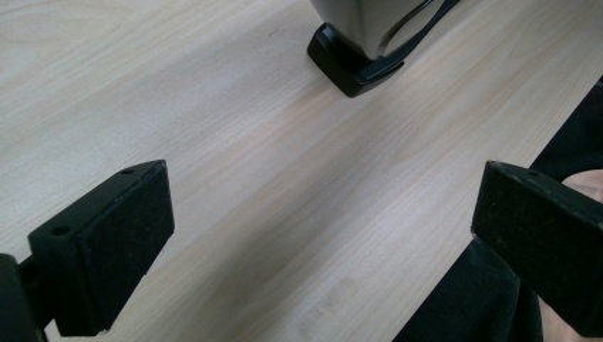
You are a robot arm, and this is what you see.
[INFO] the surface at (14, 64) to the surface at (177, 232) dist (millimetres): 117
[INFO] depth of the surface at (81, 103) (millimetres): 157
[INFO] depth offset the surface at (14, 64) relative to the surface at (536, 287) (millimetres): 79
